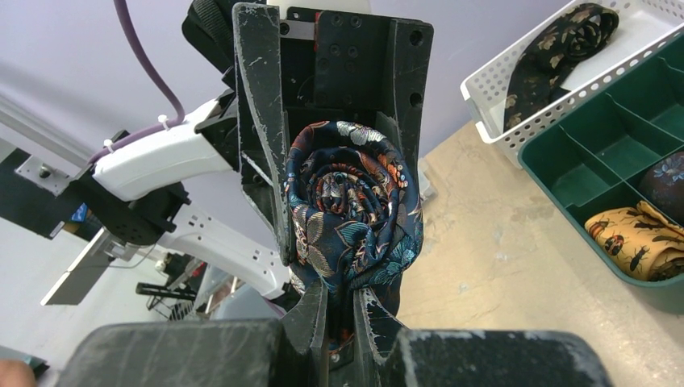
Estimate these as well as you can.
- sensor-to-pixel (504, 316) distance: 43.0 centimetres
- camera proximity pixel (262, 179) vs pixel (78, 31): pixel (262, 179)
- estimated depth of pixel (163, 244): 47.7 centimetres
